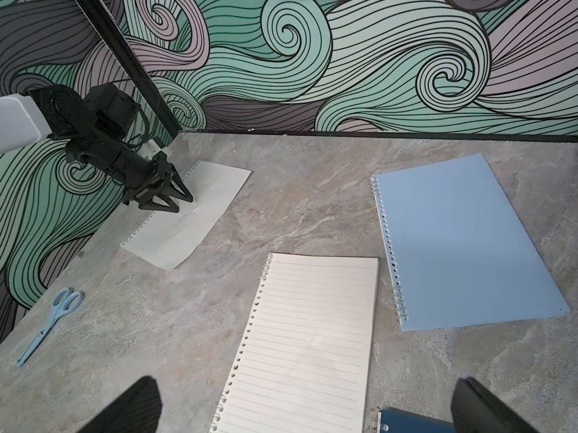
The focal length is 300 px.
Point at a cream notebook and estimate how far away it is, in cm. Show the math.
Pixel: (306, 331)
Edges: (242, 335), (368, 378)
Span in pixels = sqrt((368 - 242)^2 + (378 - 335)^2) = 133 px
Actual span: about 17.8 cm
Distance from the camera = focal length * actual span / span in pixels = 300 * 17.8 / 133 = 40.2 cm
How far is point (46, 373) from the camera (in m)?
0.48
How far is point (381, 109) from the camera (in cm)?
61.4
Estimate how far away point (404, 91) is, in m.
0.57
